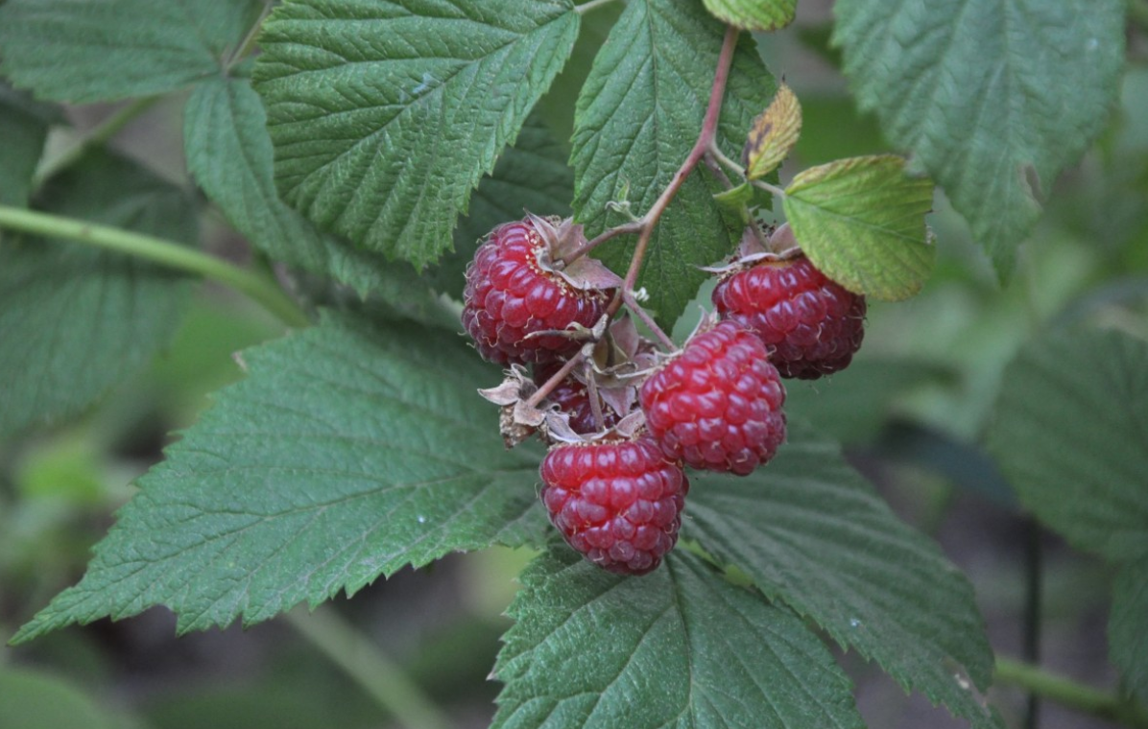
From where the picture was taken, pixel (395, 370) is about 23.5 cm away.
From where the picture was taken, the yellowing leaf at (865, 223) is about 18.9 cm away.
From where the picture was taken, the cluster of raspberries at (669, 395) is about 18.4 cm away.
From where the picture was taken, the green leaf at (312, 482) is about 21.5 cm away.
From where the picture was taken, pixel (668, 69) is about 20.1 cm away.
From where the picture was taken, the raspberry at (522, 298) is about 19.1 cm away.
